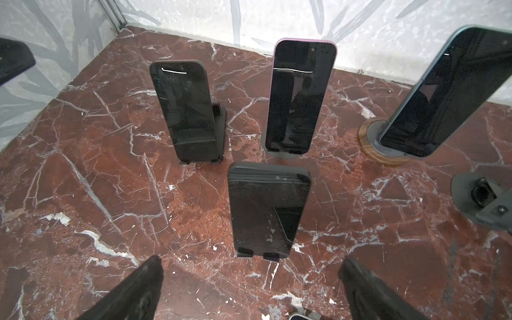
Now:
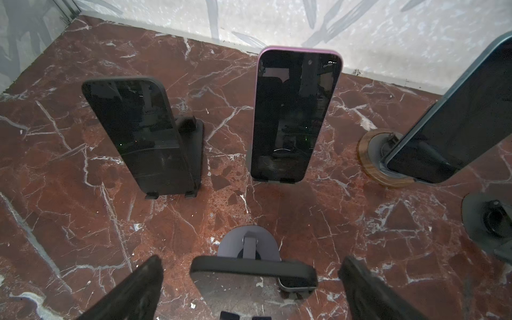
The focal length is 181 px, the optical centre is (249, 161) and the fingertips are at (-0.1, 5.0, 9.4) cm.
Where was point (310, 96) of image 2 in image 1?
[314, 78]
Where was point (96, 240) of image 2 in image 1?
[139, 195]
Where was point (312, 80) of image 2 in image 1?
[315, 65]
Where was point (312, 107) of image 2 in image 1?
[315, 86]
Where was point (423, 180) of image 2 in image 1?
[412, 154]
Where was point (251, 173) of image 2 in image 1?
[265, 147]
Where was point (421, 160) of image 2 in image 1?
[408, 135]
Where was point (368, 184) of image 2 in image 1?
[366, 162]
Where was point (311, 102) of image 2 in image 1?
[315, 83]
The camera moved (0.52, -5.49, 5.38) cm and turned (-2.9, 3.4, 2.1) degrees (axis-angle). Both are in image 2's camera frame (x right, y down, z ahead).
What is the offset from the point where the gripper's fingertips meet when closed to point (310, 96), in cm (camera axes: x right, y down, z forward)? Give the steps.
In image 1: (314, 78)
Lens distortion: small, but non-square pixels can throw off triangulation
Estimated depth ~ 16.5 cm
Right of the camera ~ 5.6 cm
Down from the camera ~ -5.6 cm
From the fingertips = (right, down, depth) - fingertips = (5.6, -5.6, 16.5) - (-0.1, 5.0, 9.4) = (5.7, -10.6, 7.1) cm
Would closing now pinch that exact spot? no
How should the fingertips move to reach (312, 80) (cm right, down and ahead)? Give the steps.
In image 1: (315, 65)
Lens distortion: small, but non-square pixels can throw off triangulation
Estimated depth ~ 15.6 cm
Right of the camera ~ 5.4 cm
Down from the camera ~ -6.5 cm
From the fingertips = (right, down, depth) - fingertips = (5.4, -6.5, 15.6) - (-0.1, 5.0, 9.4) = (5.5, -11.5, 6.2) cm
Would closing now pinch that exact spot? no
